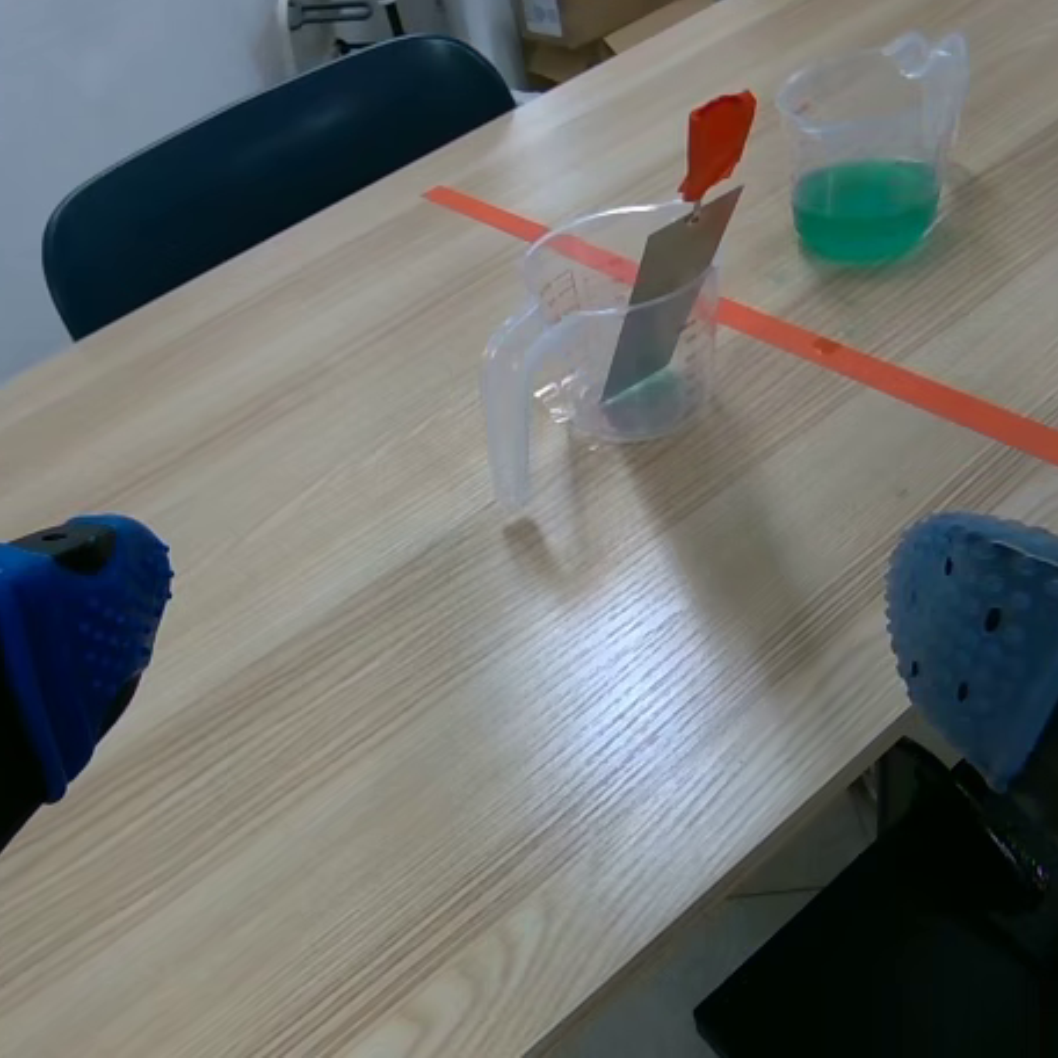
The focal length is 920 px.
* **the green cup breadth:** 0.08 meters
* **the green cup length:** 0.12 meters
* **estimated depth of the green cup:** 0.47 meters
